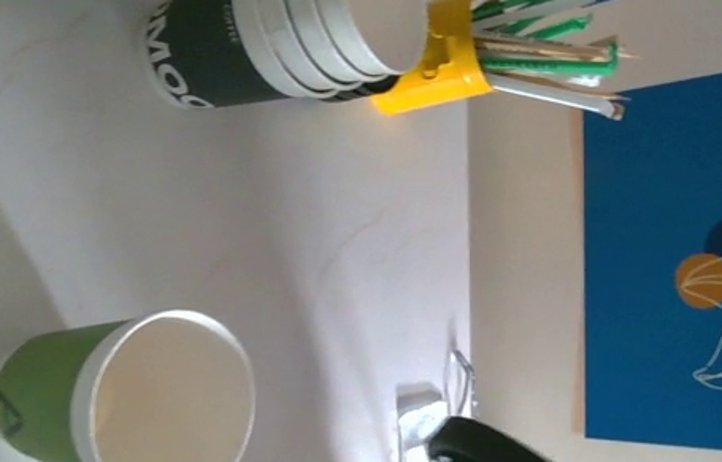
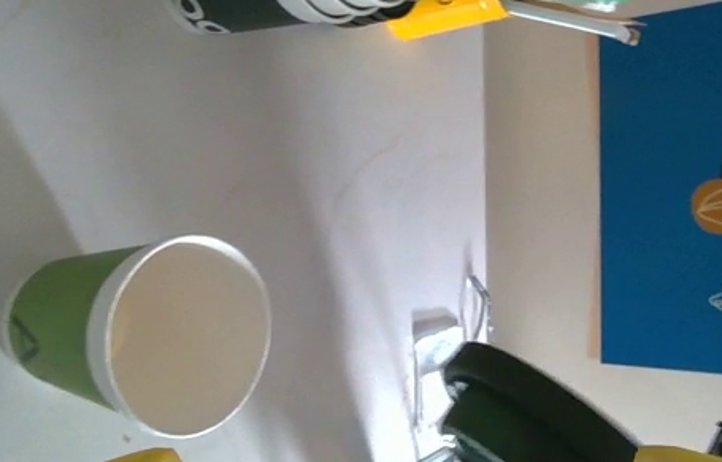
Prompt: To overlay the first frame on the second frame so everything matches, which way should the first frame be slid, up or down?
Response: up

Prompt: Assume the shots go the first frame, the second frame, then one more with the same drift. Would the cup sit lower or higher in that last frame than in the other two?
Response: higher

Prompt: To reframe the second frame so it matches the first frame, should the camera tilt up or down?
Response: up

